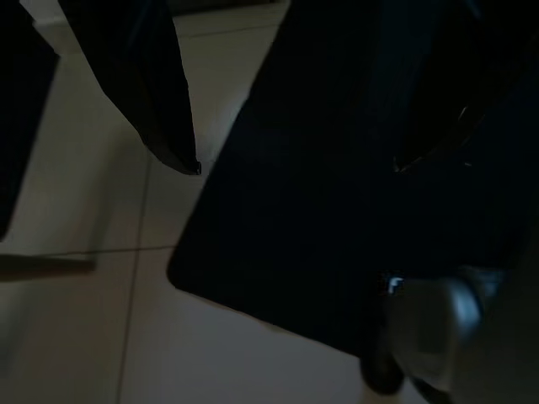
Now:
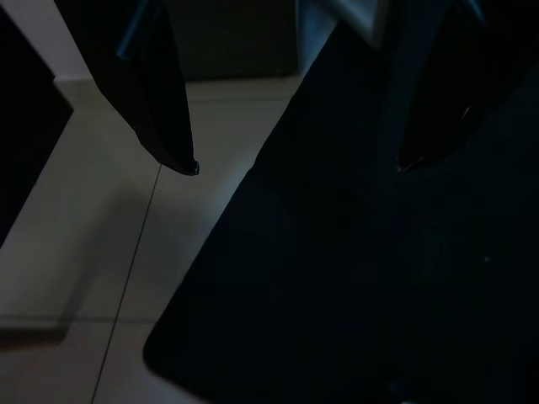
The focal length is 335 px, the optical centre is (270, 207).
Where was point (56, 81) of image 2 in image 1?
[37, 26]
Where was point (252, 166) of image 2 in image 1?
[247, 97]
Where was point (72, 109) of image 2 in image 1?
[58, 55]
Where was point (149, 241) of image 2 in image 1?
[157, 177]
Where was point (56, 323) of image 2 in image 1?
[84, 257]
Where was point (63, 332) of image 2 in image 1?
[93, 263]
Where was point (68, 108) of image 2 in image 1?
[54, 54]
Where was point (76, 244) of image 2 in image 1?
[88, 187]
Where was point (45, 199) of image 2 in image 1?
[50, 148]
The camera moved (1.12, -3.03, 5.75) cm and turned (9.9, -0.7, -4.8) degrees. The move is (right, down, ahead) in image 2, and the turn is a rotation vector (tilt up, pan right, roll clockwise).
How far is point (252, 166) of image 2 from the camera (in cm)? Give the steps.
Match in image 1: (247, 97)
Lens distortion: small
With the camera's turn undone = (247, 97) rotated by (-9.9, 0.7, 4.8) degrees = (258, 157)
Shift in y = 157 - 166 = -9 px, too small to triangulate
Depth by eye ~ 81.6 cm
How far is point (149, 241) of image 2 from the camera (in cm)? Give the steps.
Match in image 1: (157, 177)
Lens distortion: small
With the camera's turn undone = (157, 177) rotated by (-9.9, 0.7, 4.8) degrees = (162, 226)
Shift in y = 226 - 241 = -15 px
Pixels from centre = 226 - 207 = 19 px
Depth = (focal length * move down - pixels from centre * move ahead) / shift = (335 * (-3.03) - 19 * 5.75) / (-15) = (-1015.05 - 109.25) / (-15) = -1124.3 / (-15) = 75.0 cm
